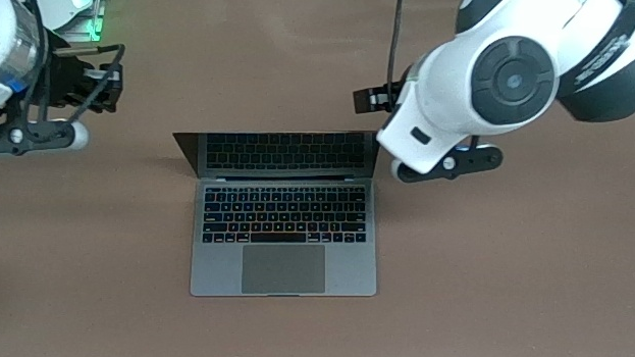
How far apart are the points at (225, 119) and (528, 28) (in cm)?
76.2
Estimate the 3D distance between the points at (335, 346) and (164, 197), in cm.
39.3
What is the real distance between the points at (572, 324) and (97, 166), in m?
0.848
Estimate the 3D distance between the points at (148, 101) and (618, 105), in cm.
86.9
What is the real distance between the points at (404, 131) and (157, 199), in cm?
60.4
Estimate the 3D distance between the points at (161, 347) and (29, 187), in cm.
37.9
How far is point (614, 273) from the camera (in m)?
1.106
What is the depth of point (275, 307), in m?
1.086
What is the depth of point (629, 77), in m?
0.556
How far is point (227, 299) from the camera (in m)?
1.088
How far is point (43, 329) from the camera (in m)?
1.075
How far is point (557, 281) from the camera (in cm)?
110.2
